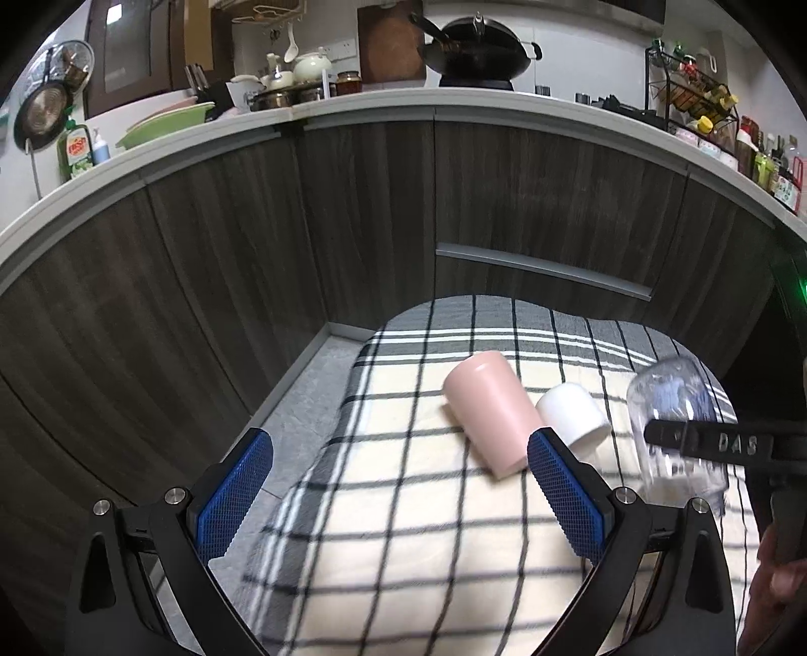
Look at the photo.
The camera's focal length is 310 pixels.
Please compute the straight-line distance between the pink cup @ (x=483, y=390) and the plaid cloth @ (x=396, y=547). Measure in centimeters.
16 centimeters
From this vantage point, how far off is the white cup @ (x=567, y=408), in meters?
0.25 meters
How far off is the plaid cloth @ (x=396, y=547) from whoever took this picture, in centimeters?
22 centimeters
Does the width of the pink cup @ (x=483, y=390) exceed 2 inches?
yes
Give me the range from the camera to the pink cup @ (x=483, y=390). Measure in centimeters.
27 centimeters
